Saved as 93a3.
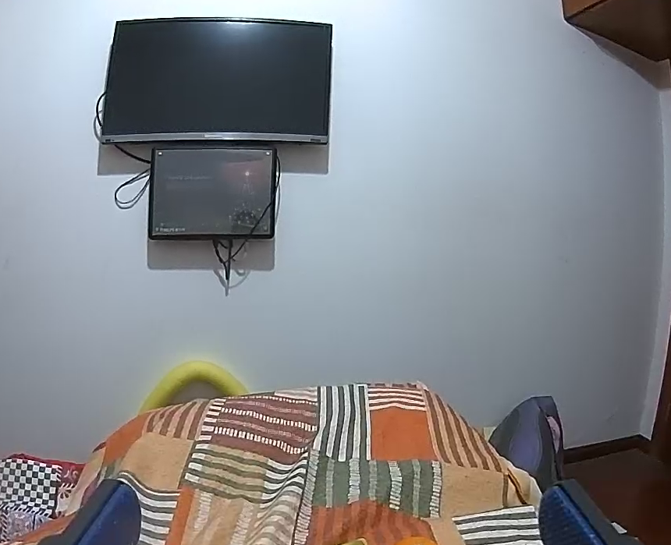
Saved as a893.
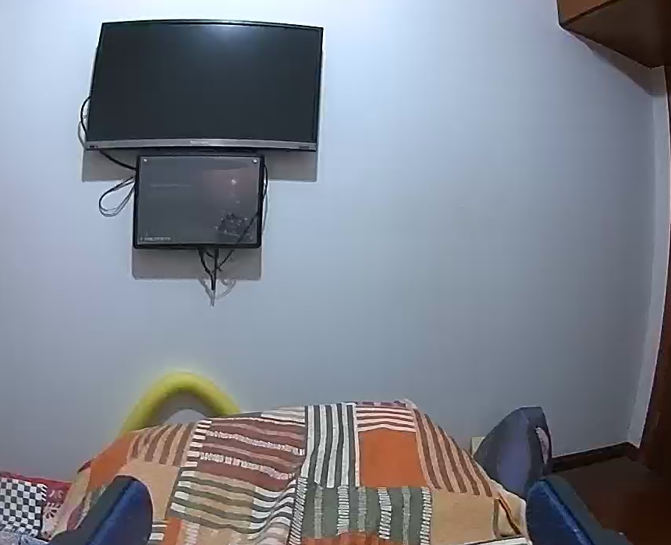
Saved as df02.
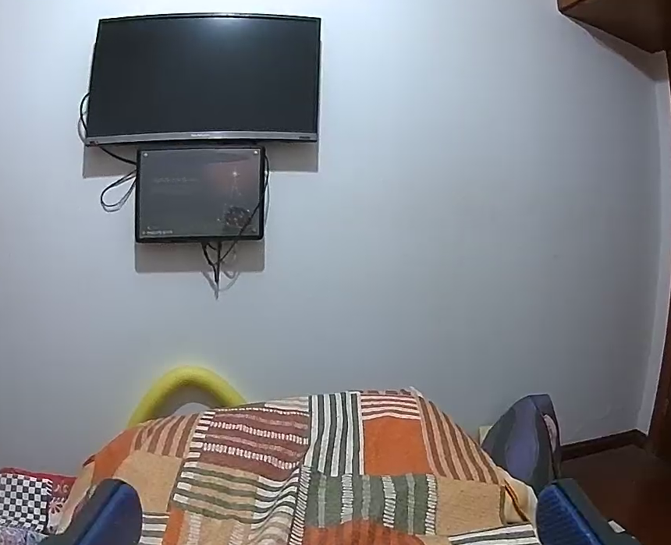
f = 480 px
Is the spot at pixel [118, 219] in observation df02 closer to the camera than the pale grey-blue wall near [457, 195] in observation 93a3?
yes
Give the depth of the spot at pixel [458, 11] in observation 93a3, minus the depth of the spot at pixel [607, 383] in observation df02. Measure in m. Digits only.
-0.30
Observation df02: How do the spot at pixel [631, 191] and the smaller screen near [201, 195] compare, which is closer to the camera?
smaller screen near [201, 195]
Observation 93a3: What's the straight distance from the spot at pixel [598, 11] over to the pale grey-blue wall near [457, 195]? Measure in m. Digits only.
1.07
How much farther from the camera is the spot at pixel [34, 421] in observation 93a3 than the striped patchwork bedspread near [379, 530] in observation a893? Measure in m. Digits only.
0.78
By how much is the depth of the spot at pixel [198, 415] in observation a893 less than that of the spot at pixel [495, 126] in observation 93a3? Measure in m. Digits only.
0.23
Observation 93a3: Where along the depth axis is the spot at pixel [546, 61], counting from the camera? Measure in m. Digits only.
1.73
